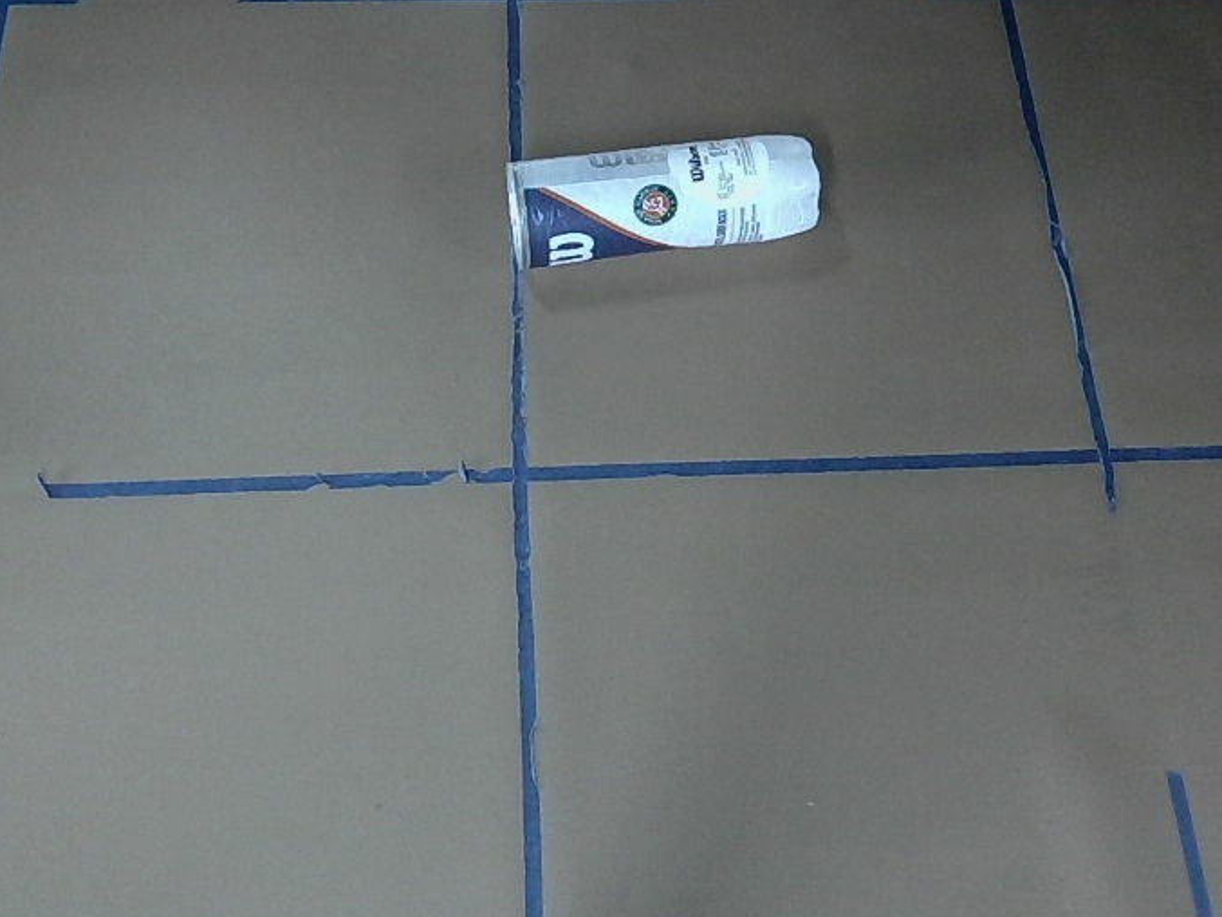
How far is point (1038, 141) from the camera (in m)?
0.964
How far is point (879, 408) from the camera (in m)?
0.871
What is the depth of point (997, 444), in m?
0.854
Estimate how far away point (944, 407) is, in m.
0.868
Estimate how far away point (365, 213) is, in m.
0.912
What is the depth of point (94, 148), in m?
0.919
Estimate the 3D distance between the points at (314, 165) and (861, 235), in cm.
40.8
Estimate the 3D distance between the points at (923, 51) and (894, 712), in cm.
51.1
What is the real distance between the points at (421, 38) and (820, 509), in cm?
47.2
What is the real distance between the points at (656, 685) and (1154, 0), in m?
0.686
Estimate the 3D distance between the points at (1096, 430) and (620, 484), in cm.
33.7
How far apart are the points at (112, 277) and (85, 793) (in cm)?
34.3
